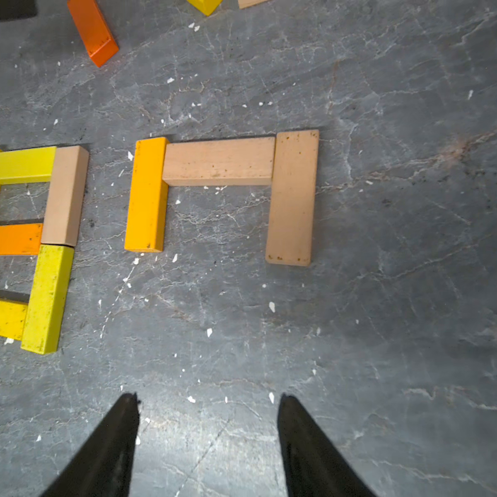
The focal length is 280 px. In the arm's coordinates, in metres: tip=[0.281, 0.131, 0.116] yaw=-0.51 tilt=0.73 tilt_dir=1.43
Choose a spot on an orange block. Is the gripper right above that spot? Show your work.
Orange block: pixel (15, 239)
Spot straight below the gripper: (261, 358)
Offset right in the picture: about -0.238 m
Offset up in the picture: about 0.095 m
Picture right, in the arm's axes = (cos(yaw), sin(yaw)) = (cos(-0.51), sin(-0.51)) = (0.873, -0.488)
Picture up, in the arm's axes = (-sin(yaw), cos(yaw)) = (0.488, 0.873)
Move = offset right * picture right + offset up * picture up = -0.238 * (0.873, -0.488) + 0.095 * (0.488, 0.873) = (-0.161, 0.199) m
New position = tip + move = (0.281, 0.131) + (-0.161, 0.199) = (0.120, 0.330) m
Length of the move = sqrt((-0.161)^2 + 0.199^2) = 0.256 m
Lined up (within 0.02 m)? 0.256 >= 0.02, so no
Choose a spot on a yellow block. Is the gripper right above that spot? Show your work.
Yellow block: pixel (150, 189)
Spot straight below the gripper: (261, 358)
Offset right in the picture: about -0.086 m
Offset up in the picture: about 0.124 m
Picture right, in the arm's axes = (cos(yaw), sin(yaw)) = (cos(-0.51), sin(-0.51)) = (0.873, -0.488)
Picture up, in the arm's axes = (-sin(yaw), cos(yaw)) = (0.488, 0.873)
Move = offset right * picture right + offset up * picture up = -0.086 * (0.873, -0.488) + 0.124 * (0.488, 0.873) = (-0.015, 0.150) m
New position = tip + move = (0.281, 0.131) + (-0.015, 0.150) = (0.266, 0.281) m
Length of the move = sqrt((-0.015)^2 + 0.150^2) = 0.151 m
Lined up (within 0.02 m)? 0.151 >= 0.02, so no
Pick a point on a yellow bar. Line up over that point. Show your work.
Yellow bar: pixel (20, 166)
Spot straight below the gripper: (261, 358)
Offset right in the picture: about -0.241 m
Offset up in the picture: about 0.167 m
Picture right, in the arm's axes = (cos(yaw), sin(yaw)) = (cos(-0.51), sin(-0.51)) = (0.873, -0.488)
Picture up, in the arm's axes = (-sin(yaw), cos(yaw)) = (0.488, 0.873)
Move = offset right * picture right + offset up * picture up = -0.241 * (0.873, -0.488) + 0.167 * (0.488, 0.873) = (-0.129, 0.263) m
New position = tip + move = (0.281, 0.131) + (-0.129, 0.263) = (0.152, 0.394) m
Length of the move = sqrt((-0.129)^2 + 0.263^2) = 0.293 m
Lined up before moving (within 0.02 m)? 0.293 >= 0.02, so no
